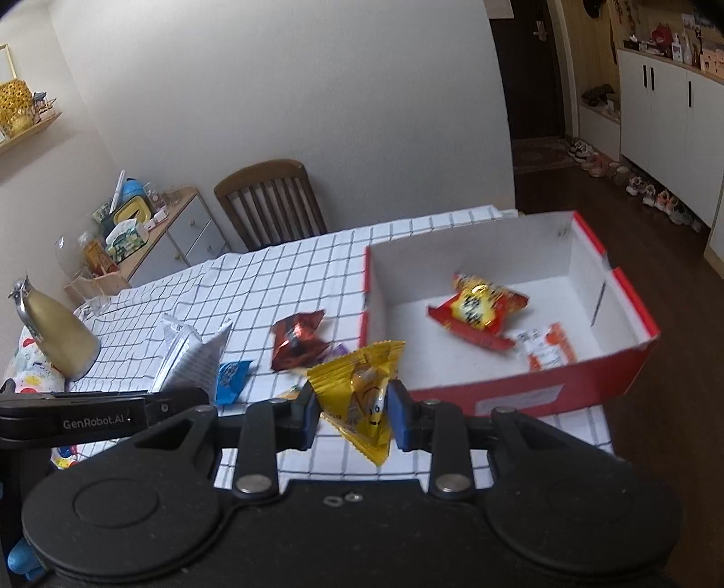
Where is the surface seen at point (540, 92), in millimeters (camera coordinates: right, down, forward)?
(1540, -1809, 2071)

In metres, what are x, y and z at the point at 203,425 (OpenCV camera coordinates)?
(-0.041, 0.031, 0.080)

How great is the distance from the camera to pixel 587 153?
6.320 feet

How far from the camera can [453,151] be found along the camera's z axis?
1138 millimetres

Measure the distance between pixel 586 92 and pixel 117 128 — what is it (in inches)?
124.80

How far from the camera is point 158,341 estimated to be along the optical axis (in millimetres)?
596

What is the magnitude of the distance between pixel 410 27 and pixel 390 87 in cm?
24.3

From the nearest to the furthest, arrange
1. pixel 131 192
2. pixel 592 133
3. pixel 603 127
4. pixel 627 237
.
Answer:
1. pixel 131 192
2. pixel 627 237
3. pixel 603 127
4. pixel 592 133

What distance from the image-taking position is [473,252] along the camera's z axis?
406 mm

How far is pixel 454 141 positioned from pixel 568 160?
65.14 inches

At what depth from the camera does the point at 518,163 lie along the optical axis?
2.176 m

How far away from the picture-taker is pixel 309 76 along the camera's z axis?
0.960 m

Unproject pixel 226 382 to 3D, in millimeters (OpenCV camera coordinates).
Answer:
(-177, 101, 427)

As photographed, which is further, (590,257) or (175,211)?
(175,211)

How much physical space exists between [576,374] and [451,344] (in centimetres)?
18.1

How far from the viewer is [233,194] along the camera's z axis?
127.4 centimetres

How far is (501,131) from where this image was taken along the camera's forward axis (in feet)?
3.478

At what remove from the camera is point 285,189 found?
122.4 centimetres

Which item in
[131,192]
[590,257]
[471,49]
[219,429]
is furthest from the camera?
[131,192]

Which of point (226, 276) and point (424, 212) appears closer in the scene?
point (226, 276)

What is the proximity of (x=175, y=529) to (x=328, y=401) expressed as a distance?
0.320 feet

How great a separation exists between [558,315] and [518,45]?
9.031 feet
